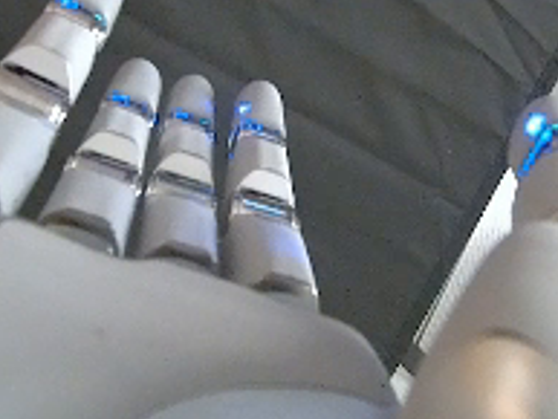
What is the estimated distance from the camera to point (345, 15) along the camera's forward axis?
2.701ft

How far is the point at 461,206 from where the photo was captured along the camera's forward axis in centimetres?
100.6

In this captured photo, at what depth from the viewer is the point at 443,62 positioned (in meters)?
0.904

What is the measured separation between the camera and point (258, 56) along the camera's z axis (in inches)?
31.34

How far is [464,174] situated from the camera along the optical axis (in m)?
0.986

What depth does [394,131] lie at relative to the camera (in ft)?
2.994
